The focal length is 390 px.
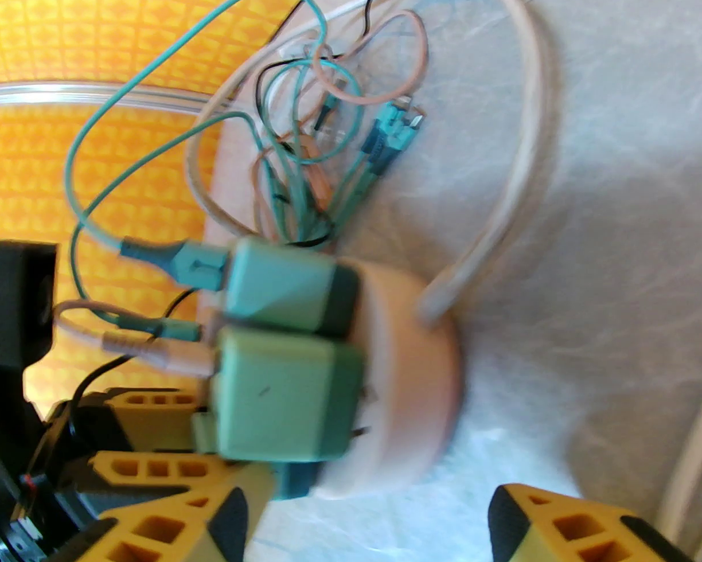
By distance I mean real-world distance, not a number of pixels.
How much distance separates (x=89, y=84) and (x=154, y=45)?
0.587ft

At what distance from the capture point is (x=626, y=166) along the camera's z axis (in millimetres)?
82

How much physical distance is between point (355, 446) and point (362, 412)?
0.013m

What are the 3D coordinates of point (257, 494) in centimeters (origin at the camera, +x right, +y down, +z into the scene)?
(-3.2, 7.1, 11.1)

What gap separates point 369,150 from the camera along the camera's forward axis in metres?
0.185

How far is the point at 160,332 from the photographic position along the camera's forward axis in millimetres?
144

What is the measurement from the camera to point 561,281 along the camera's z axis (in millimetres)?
101

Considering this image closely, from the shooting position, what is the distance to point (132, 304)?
1.970ft

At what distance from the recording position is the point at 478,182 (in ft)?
0.432

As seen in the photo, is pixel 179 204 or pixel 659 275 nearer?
pixel 659 275

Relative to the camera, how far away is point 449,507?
12.4 cm

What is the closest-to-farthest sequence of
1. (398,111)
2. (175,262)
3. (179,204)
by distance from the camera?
(175,262), (398,111), (179,204)

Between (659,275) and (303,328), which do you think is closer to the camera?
(659,275)

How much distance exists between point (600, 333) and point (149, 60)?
71.3 centimetres

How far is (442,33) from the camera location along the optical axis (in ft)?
0.500

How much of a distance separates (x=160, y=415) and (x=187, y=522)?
0.090 meters

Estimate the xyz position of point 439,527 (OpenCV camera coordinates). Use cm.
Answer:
(3.5, 9.8, 12.7)
